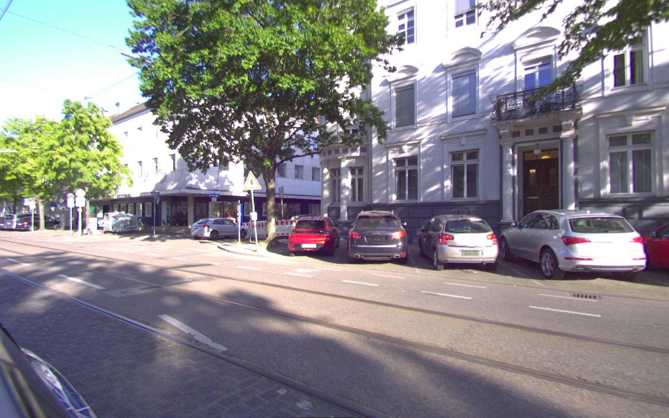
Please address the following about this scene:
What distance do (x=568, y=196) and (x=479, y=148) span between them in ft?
12.7

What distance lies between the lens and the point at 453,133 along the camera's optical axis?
15.8 m

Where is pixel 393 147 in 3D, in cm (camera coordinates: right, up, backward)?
(320, 292, -1730)

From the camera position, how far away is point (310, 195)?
3828 cm

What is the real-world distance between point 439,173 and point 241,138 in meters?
10.0

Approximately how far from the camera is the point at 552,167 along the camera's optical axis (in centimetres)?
1511

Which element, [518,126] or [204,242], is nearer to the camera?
[518,126]

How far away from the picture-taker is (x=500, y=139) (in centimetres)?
1458

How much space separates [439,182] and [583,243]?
28.2ft

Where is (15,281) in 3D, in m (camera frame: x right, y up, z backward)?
(-7.86, -1.79, -8.71)

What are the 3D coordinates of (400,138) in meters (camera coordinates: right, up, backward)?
(3.53, 3.35, -17.32)

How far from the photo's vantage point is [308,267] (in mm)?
11872

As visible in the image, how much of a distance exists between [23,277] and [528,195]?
60.5ft

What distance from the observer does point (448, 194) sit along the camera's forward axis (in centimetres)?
1579

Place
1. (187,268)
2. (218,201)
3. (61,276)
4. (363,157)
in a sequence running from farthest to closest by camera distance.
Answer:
(218,201) > (363,157) > (187,268) > (61,276)

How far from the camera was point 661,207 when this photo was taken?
1150cm

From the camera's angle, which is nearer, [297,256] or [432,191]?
[297,256]

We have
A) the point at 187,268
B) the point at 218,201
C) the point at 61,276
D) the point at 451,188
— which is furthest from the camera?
the point at 218,201

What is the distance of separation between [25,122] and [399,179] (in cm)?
4111

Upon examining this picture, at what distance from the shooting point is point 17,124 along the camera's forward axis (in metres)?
36.6

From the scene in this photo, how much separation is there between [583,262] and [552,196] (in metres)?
8.61

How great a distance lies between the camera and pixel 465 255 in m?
9.28

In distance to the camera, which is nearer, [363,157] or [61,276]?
[61,276]
